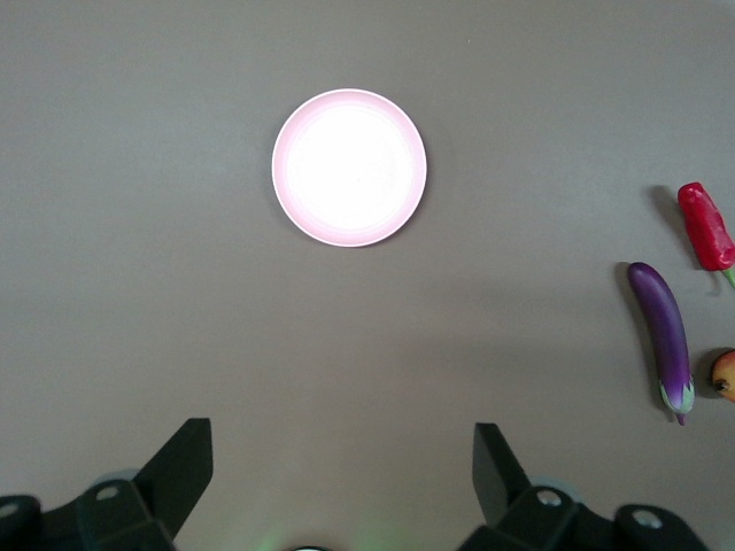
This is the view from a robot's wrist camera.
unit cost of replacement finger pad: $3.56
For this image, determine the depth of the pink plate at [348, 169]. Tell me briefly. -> I'd say 0.584 m.
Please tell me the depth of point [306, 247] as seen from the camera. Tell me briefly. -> 0.606 m, roughly.
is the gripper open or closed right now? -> open
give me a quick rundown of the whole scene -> A plain grey surface seen from above, with a round pink-rimmed plate near the top middle. On the right are a purple eggplant, a red pepper and part of a reddish-yellow round item cut off by the frame. Two black gripper fingers reach in from the bottom.
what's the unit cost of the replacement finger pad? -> $3.56
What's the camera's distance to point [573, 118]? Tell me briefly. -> Roughly 0.581 m from the viewpoint.
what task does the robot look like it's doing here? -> probably tabletop pick and place
